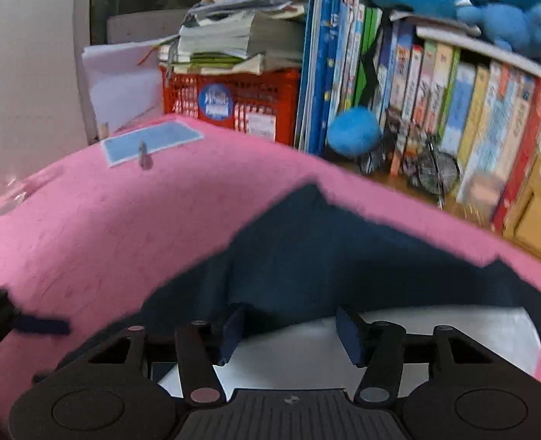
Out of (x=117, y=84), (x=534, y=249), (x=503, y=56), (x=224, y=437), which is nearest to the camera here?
(x=224, y=437)

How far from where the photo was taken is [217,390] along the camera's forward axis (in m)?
0.056

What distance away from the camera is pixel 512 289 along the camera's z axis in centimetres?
13.9

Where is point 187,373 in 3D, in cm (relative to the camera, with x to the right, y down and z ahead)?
(-2.1, 3.8, 6.2)

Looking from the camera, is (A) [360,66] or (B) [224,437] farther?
(A) [360,66]

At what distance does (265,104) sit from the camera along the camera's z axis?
44.6 centimetres

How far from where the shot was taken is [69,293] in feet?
0.694

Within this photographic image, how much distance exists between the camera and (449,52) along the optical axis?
0.913 feet

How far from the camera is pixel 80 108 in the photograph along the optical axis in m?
0.460

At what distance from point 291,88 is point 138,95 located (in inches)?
14.56

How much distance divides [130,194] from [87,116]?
0.305m

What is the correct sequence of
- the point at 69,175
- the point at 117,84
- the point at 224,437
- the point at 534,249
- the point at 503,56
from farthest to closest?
the point at 117,84 > the point at 69,175 > the point at 534,249 > the point at 503,56 > the point at 224,437

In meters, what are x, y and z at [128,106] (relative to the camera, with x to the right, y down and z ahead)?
(-0.317, -0.254, 0.548)

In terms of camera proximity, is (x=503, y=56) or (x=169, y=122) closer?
(x=503, y=56)

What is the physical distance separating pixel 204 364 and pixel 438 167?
40.6cm

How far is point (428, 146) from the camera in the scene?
360 millimetres

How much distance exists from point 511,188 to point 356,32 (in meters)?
0.300

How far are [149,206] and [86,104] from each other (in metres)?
0.357

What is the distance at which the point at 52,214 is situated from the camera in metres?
0.312

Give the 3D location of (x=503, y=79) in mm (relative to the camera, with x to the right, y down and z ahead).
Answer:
(296, -193, 247)

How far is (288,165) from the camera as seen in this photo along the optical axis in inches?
15.90

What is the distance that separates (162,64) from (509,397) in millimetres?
696
